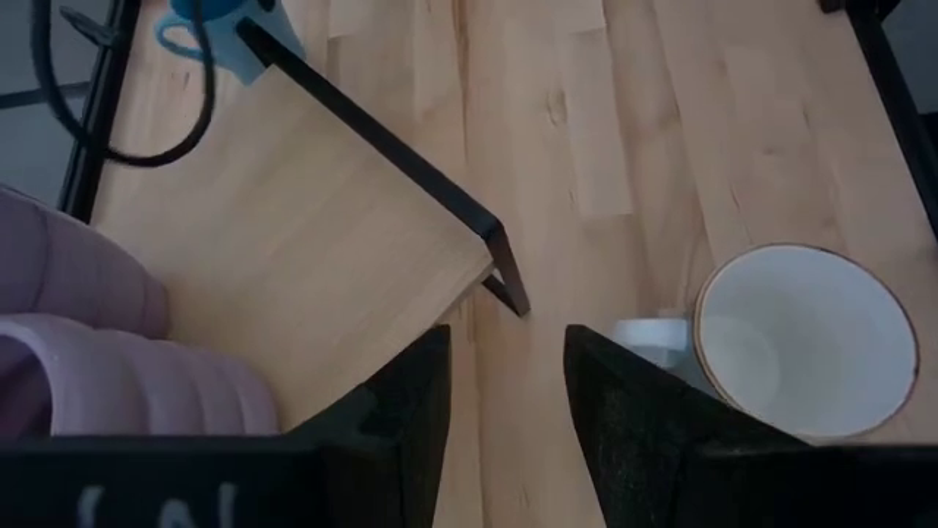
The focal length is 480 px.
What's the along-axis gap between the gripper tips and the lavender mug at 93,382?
Still 2.3 centimeters.
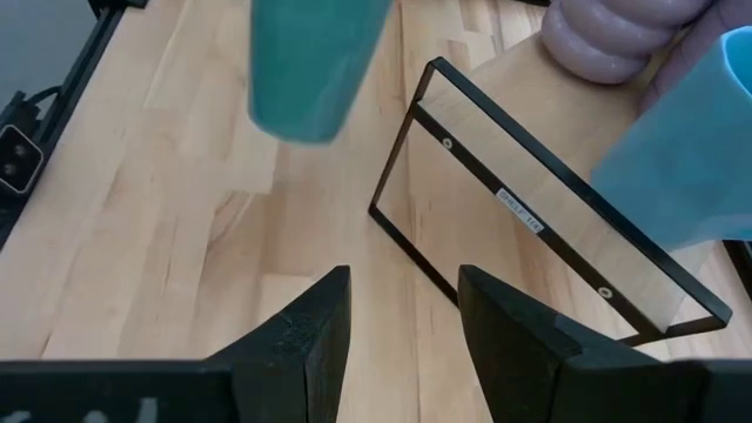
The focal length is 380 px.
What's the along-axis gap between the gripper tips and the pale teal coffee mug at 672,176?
Still 9.2 centimeters.
